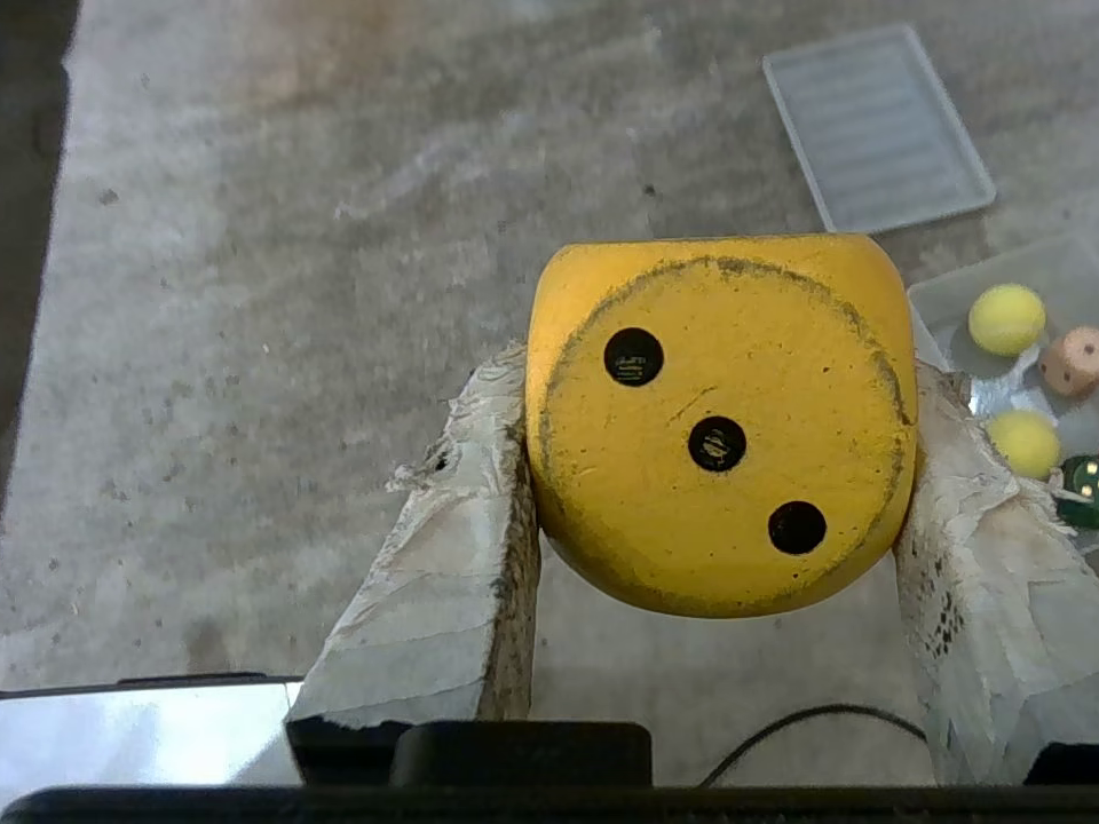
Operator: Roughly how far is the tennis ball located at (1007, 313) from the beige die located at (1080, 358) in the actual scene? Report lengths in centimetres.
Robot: about 7.2 cm
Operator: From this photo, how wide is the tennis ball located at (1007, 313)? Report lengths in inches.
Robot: about 2.4 in
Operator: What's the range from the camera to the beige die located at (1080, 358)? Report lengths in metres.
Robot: about 0.641 m
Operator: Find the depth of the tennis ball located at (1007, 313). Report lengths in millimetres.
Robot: about 656 mm
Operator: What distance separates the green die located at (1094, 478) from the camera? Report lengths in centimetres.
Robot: about 59.9 cm
